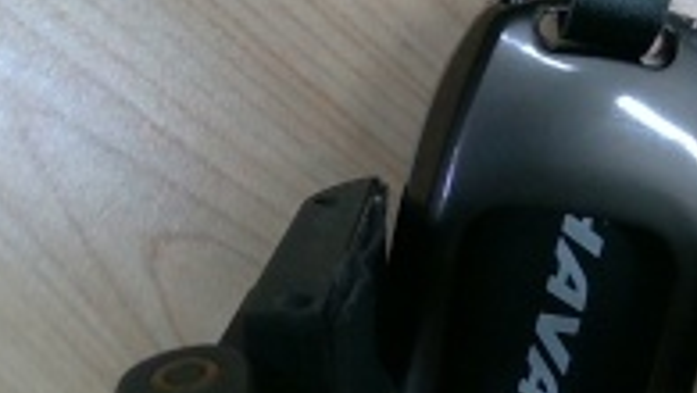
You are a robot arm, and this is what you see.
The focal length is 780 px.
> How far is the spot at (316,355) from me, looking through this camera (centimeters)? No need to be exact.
roughly 7 cm
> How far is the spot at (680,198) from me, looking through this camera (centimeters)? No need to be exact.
roughly 8 cm
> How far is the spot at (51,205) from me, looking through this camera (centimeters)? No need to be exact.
roughly 13 cm
